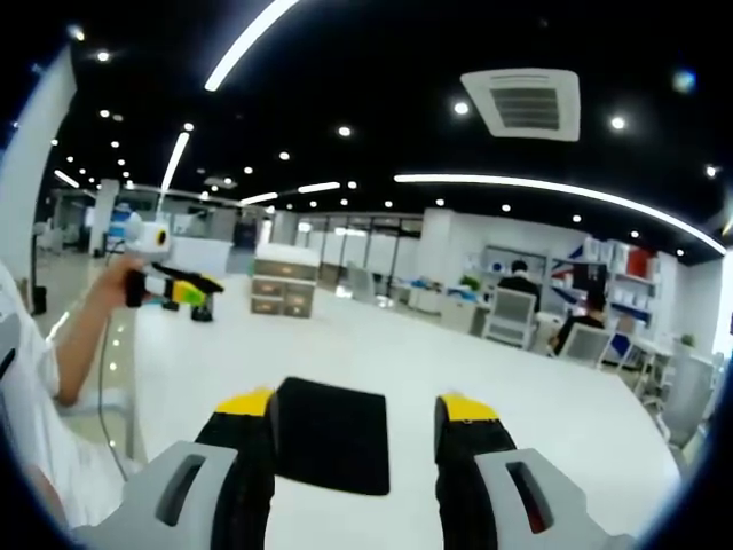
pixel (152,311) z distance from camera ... 58 centimetres
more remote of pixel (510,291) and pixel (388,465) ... pixel (510,291)
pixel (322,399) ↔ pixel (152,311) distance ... 65 centimetres
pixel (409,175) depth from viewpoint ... 386 centimetres
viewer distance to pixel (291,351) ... 60 centimetres
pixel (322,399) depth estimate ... 41 centimetres
